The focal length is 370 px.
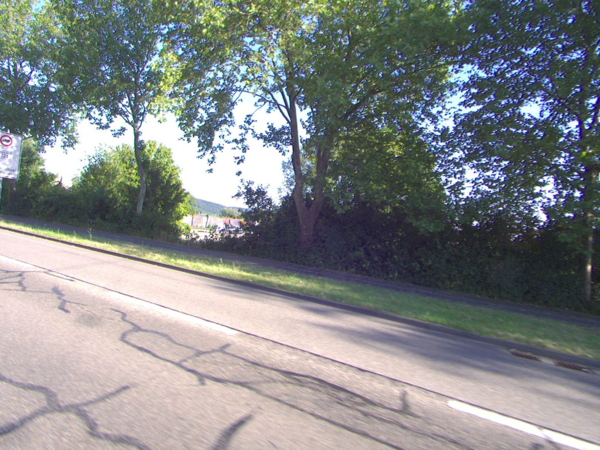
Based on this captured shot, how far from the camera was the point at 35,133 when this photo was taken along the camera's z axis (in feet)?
90.1

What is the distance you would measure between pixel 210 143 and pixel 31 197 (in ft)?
62.7

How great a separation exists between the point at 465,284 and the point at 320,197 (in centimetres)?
757

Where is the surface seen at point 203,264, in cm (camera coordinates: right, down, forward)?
(-326, 129, 1243)

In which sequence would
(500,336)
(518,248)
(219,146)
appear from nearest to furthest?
1. (500,336)
2. (518,248)
3. (219,146)

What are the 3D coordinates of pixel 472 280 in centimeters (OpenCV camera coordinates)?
(706, 221, 1530)

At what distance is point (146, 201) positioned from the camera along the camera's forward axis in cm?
2457

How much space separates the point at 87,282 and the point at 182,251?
395 inches

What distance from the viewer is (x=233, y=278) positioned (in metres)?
10.4

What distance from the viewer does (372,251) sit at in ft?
56.1

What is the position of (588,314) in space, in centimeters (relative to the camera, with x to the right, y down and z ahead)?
(1032, 308, 1338)

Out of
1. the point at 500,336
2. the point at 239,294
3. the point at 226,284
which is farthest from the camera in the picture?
the point at 226,284

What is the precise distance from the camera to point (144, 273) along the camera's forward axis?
32.5 ft

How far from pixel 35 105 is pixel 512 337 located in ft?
105

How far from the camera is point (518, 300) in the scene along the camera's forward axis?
1403 cm

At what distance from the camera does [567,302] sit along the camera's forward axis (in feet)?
45.4

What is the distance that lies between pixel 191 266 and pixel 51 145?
27302 mm

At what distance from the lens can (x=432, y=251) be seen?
16.1 m

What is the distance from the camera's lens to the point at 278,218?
772 inches

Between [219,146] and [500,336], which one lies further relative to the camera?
[219,146]

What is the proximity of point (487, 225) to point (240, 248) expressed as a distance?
11.6 m

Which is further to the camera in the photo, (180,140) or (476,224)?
(476,224)

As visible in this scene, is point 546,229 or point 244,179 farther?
point 244,179
